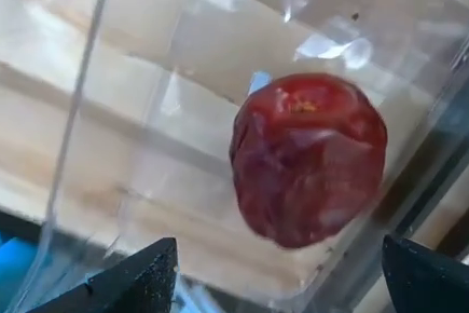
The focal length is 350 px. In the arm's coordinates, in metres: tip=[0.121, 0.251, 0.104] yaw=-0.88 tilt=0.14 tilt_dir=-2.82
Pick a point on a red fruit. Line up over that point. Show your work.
Red fruit: at (308, 143)
Where the gripper would land: (277, 184)
Offset right in the picture ≈ 0.012 m
Offset up in the picture ≈ 0.020 m
Picture right, in the arm's axes = (cos(yaw), sin(yaw)) = (cos(-0.88), sin(-0.88)) = (0.637, -0.771)
Picture up, in the arm's axes = (-sin(yaw), cos(yaw)) = (0.771, 0.637)
Move = offset right * picture right + offset up * picture up = 0.012 * (0.637, -0.771) + 0.020 * (0.771, 0.637) = (0.023, 0.003) m
New position = tip + move = (0.121, 0.251) + (0.023, 0.003) = (0.144, 0.254) m
Distance to move = sqrt(0.023^2 + 0.003^2) = 0.023 m
Lined up before the move (within 0.02 m)? 0.023 >= 0.02, so no
